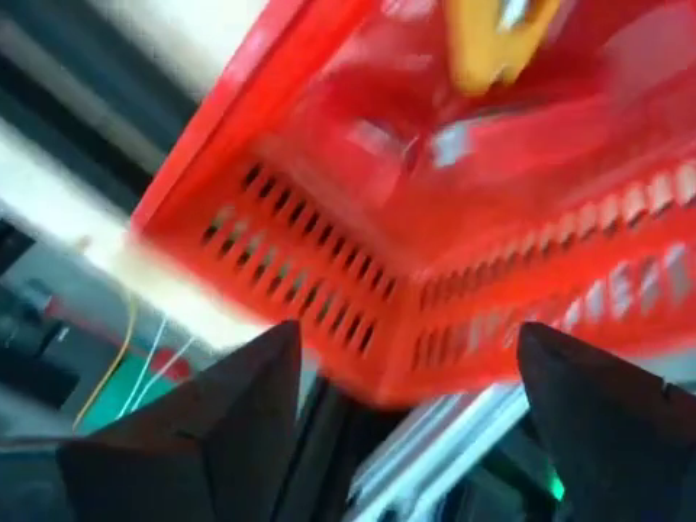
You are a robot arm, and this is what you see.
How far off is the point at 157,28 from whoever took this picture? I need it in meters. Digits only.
0.157
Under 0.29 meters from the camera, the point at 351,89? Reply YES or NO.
YES
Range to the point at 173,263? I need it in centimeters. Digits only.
16.2
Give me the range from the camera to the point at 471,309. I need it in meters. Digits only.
0.177
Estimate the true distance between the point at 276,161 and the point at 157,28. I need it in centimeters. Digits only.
5.8
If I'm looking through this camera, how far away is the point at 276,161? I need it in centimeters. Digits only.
18.3
